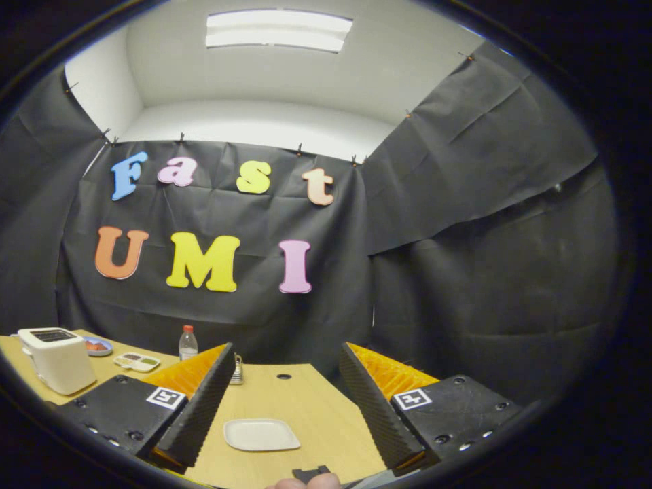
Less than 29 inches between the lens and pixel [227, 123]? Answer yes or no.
No
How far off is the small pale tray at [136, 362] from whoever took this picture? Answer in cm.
43.3 centimeters
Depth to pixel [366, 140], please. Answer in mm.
1878 millimeters
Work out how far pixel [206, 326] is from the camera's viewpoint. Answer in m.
0.850 meters
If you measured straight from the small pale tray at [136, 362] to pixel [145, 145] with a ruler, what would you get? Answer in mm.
1447 millimeters
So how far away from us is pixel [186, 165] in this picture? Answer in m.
1.015 meters
